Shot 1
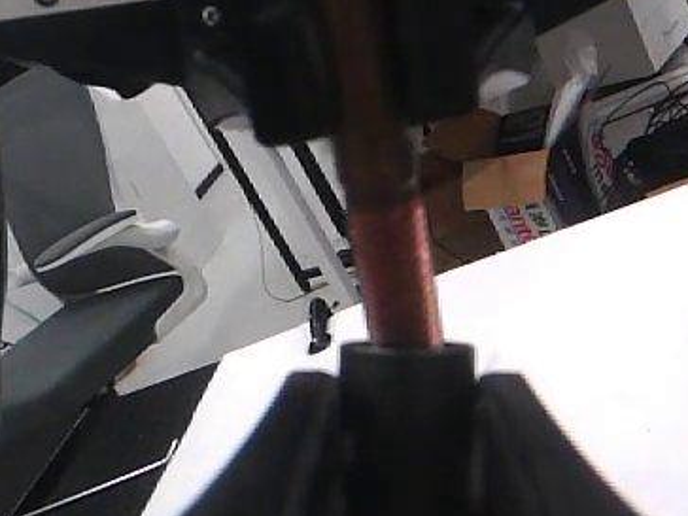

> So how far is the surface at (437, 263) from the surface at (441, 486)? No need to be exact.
approx 234 cm
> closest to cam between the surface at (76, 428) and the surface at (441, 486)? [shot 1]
Pretty sure it's the surface at (441, 486).
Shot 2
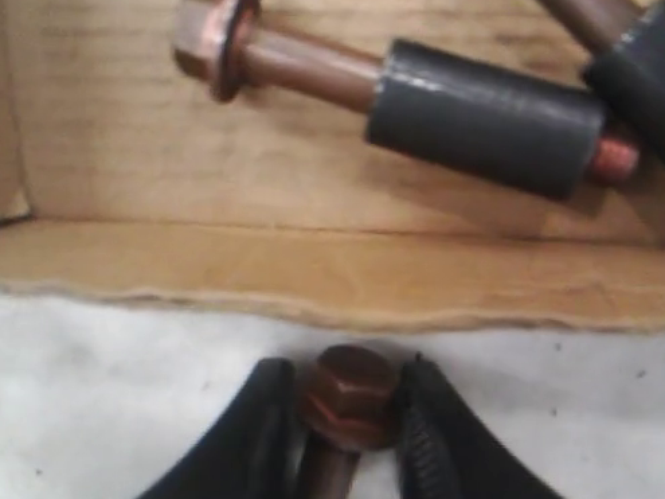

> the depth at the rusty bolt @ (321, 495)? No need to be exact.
I'd say 12 cm.
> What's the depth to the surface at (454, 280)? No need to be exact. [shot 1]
I'd estimate 78 cm.
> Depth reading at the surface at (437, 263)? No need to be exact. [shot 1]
244 cm.
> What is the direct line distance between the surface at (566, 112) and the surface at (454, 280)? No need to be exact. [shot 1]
Looks like 124 cm.
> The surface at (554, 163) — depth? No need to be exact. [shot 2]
Maybe 10 cm.
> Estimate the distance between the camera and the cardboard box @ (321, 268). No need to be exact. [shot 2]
I'd estimate 10 cm.
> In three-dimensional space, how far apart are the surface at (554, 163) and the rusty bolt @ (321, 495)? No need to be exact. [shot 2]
The distance is about 7 cm.
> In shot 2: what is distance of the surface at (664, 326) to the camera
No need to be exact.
That's 9 cm.
